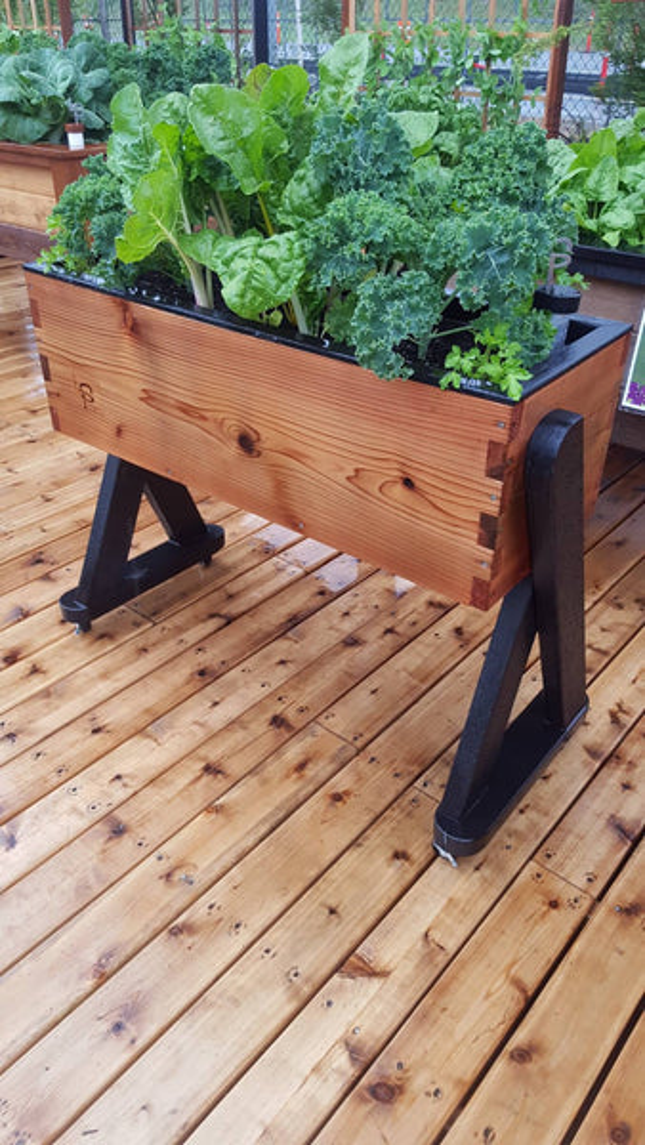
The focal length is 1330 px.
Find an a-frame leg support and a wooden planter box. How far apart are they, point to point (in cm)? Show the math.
A-frame leg support: at (508, 651), depth ≈ 200.4 cm
Wooden planter box: at (319, 430), depth ≈ 198.9 cm
Difference across the image ≈ 43.6 cm
Depth difference = 200.4 - 198.9 = 1.5 cm
Total distance = √(difference across the image² + depth difference²) = √(43.6² + 1.5²) = 43.6 cm
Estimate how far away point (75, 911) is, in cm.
200.6
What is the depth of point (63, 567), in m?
2.83
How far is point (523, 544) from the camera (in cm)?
196.7
